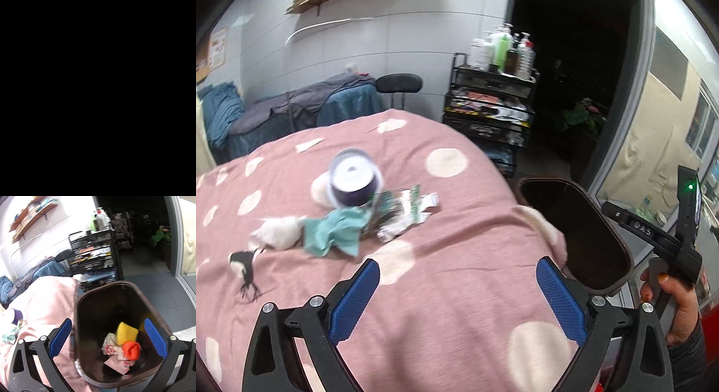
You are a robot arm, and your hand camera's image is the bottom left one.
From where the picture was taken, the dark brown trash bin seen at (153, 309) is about 20 cm away.
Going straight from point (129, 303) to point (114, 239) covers 59 cm.
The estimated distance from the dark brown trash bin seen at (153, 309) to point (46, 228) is 163 cm.
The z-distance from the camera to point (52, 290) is 32 cm.
